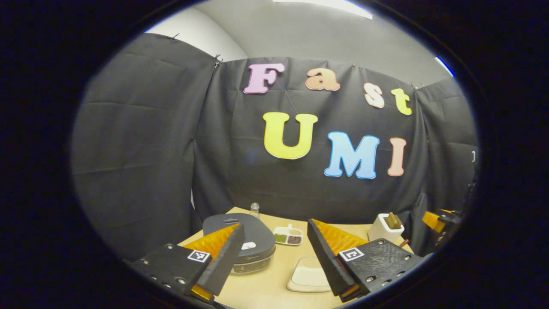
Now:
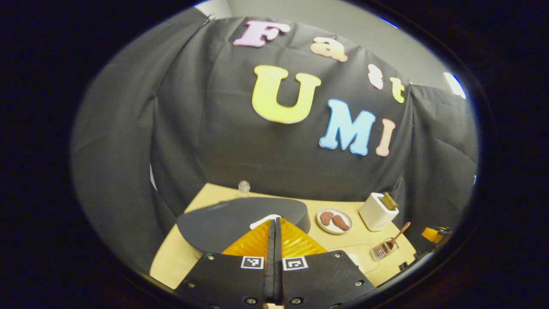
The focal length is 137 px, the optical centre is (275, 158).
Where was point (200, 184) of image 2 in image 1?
[229, 207]
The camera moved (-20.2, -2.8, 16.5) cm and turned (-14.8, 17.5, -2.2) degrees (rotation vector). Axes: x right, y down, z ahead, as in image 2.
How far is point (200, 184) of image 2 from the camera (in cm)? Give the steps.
In image 1: (229, 207)
Lens distortion: too large to triangulate
Estimated depth ≈ 61.0 cm
